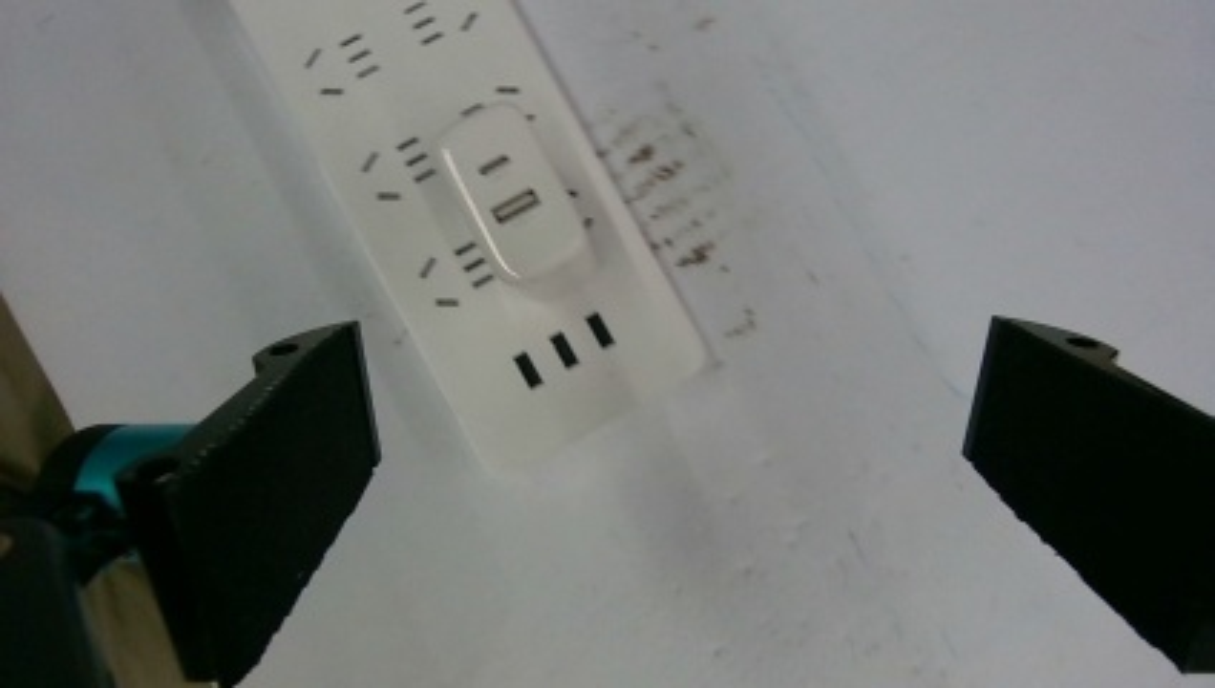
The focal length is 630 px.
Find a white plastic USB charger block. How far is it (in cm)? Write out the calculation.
Position in the image: (488, 213)
Edge pixels: (364, 243), (577, 126)
Apparent size = √((577 - 364)² + (243 - 126)²) = 243 px
Actual size ≈ 8.4 cm
Distance = focal length · actual size / apparent size = 630 · 8.4 / 243 = 21.8 cm
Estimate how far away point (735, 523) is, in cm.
24.0
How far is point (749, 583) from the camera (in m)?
0.239
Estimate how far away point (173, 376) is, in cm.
23.3
